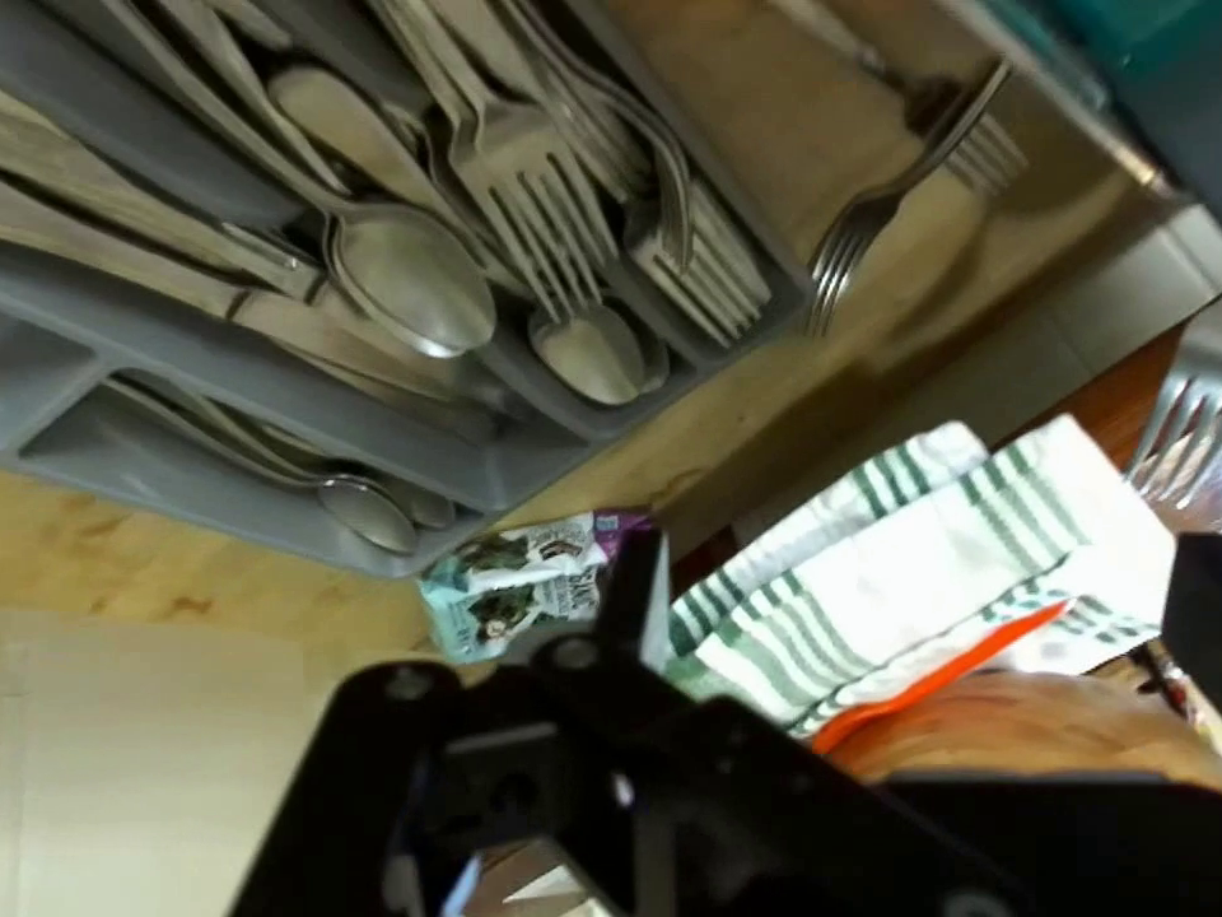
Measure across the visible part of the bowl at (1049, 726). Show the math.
Actual size ≈ 16.5 cm
Edges: (868, 724), (1208, 739)
Apparent size = √((1208 - 868)² + (739 - 724)²) = 340 px
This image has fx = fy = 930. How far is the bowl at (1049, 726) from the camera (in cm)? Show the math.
Distance from the camera = focal length × actual size / apparent size = 930 × 16.5 / 340 = 45.1 cm
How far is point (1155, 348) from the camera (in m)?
0.38
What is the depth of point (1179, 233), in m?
0.54
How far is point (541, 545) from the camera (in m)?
0.54
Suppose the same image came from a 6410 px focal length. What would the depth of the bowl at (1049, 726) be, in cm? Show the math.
Distance from the camera = focal length × actual size / apparent size = 6410 × 16.5 / 340 = 311.1 cm
